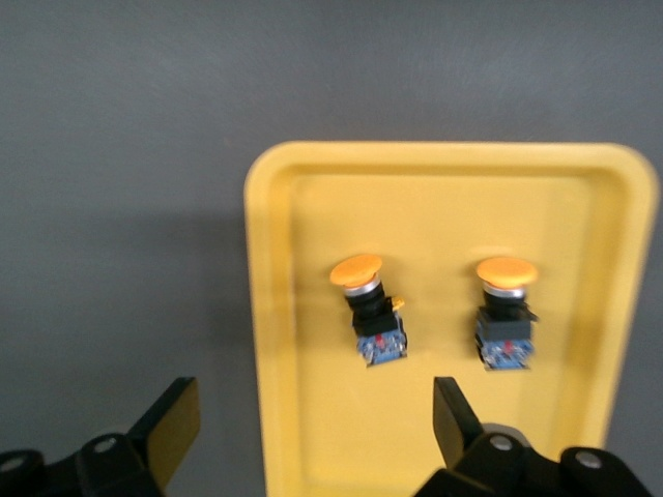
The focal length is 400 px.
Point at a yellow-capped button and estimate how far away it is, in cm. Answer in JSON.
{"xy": [508, 273], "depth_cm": 27.2}
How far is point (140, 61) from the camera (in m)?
0.29
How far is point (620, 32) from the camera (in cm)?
25.5
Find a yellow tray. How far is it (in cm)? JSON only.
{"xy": [436, 207], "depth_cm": 29.3}
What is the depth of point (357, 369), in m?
0.34
